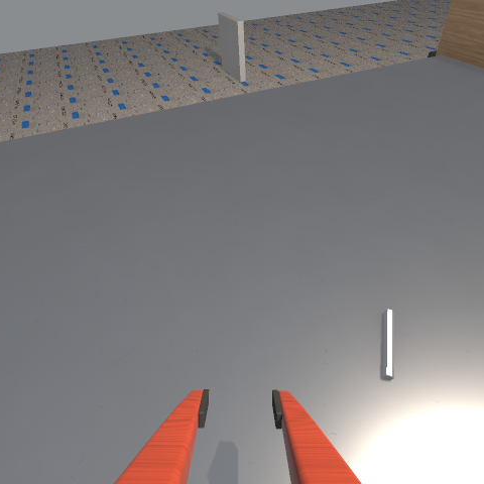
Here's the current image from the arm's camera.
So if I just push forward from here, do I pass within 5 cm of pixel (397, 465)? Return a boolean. False
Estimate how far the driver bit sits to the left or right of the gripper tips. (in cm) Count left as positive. -9.3
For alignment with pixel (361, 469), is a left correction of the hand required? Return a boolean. False
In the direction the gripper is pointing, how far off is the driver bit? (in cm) 6.4
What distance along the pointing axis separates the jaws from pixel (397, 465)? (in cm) 1.7
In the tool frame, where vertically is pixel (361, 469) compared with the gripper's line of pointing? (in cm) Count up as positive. -4.8
